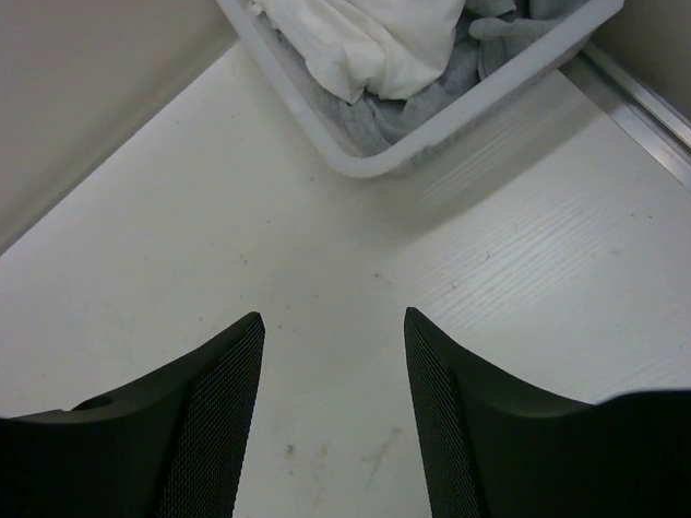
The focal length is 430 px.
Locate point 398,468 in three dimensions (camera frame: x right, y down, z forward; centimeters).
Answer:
(4.3, 16.6, 33.8)

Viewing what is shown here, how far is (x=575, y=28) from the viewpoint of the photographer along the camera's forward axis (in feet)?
0.889

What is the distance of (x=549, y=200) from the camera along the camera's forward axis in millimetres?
344

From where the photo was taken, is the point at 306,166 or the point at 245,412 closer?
the point at 245,412

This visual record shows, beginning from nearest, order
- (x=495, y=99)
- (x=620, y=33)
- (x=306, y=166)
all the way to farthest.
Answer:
(x=495, y=99) → (x=620, y=33) → (x=306, y=166)

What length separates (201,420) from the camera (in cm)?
8.8

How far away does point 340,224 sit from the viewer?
0.406 meters

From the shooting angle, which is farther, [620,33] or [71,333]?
[71,333]

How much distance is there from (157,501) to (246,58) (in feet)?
1.692

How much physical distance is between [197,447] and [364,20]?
13.56 inches

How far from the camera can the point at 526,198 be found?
1.149 feet

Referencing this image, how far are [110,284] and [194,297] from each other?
12.5cm

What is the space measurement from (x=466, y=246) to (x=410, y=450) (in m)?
0.171

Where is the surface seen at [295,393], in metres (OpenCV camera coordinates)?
(-0.045, 0.121, 0.383)

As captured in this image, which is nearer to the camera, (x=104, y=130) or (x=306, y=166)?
(x=306, y=166)

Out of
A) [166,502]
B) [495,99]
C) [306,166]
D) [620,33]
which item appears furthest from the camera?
[306,166]

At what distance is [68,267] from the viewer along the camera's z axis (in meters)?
0.529

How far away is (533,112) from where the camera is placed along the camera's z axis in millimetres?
363

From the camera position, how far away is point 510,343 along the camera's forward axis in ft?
1.083

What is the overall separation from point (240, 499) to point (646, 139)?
0.453 m

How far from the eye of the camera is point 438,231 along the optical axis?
0.370 m

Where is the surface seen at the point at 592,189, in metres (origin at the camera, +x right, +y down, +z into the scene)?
(0.193, -0.054, 0.334)

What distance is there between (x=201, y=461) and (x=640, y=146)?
0.375 m
